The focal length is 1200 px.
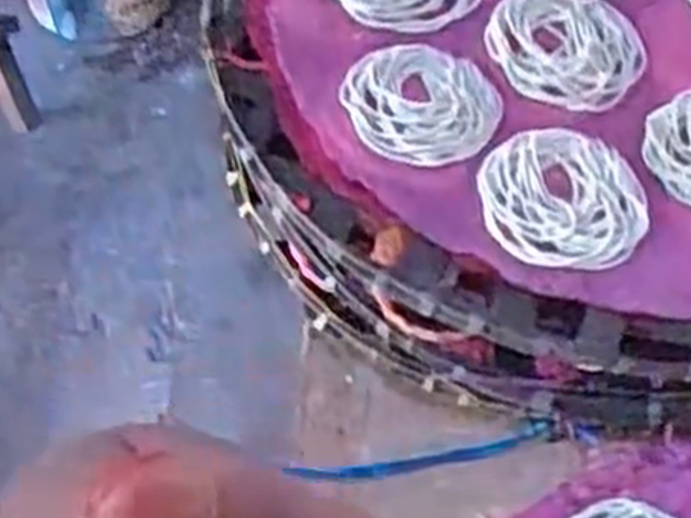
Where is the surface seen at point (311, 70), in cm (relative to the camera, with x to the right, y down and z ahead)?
(-1.6, -9.0, 57.5)

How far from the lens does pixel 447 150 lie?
0.538 metres

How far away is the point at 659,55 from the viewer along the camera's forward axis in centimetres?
58.6

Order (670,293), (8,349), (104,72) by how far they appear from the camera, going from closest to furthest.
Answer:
(670,293) → (8,349) → (104,72)

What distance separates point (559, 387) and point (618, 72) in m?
0.161

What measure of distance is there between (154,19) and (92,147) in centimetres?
36.0

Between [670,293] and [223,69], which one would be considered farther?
[223,69]

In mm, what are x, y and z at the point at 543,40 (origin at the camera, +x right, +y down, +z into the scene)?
(96, -106, 579)

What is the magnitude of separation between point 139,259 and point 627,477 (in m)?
1.445

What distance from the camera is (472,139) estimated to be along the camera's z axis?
0.542m

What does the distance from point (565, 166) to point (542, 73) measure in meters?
0.061

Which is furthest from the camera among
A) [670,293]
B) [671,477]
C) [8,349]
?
[8,349]

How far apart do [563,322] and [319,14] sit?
0.687 ft

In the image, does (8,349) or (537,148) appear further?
(8,349)

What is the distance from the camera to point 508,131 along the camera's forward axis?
1.789 feet

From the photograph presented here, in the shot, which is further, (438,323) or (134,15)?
(134,15)

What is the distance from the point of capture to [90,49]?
224.0 centimetres

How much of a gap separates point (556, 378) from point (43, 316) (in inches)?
58.75

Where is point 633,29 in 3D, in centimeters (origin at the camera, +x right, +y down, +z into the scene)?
(14.3, -11.4, 59.0)

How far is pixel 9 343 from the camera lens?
6.174 feet

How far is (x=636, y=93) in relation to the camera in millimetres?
564

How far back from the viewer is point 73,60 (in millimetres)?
2233

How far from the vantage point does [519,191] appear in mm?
522
